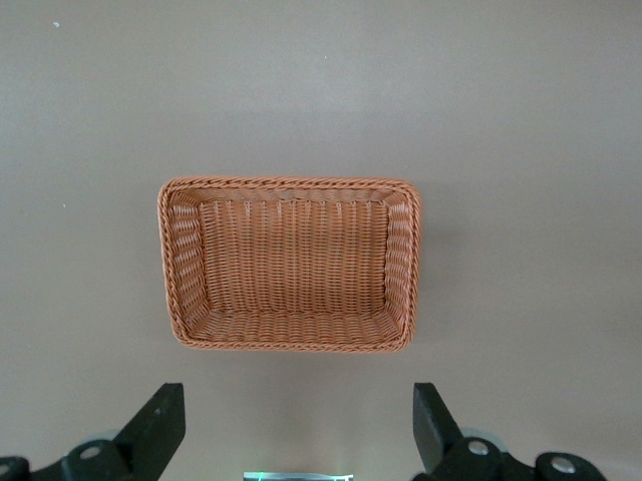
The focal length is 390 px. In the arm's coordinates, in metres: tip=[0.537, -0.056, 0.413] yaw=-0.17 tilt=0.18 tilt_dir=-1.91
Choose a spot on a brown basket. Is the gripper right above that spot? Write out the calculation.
Brown basket: pixel (279, 263)
Going straight down, the gripper lands at: (325, 212)
Gap right in the image ≈ -0.069 m
Gap up in the image ≈ -0.075 m
Image right, in the arm's axes = (cos(yaw), sin(yaw)) = (cos(-0.17), sin(-0.17)) = (0.986, -0.169)
Image up, in the arm's axes = (-sin(yaw), cos(yaw)) = (0.169, 0.986)
Move = gap right * image right + gap up * image up = -0.069 * (0.986, -0.169) + (-0.075) * (0.169, 0.986) = (-0.081, -0.062) m
Goal = tip + move = (0.537, -0.056) + (-0.081, -0.062) = (0.456, -0.118) m
Distance to move = sqrt((-0.081)^2 + (-0.062)^2) = 0.102 m
Lined up (within 0.02 m)? 0.102 >= 0.02, so no
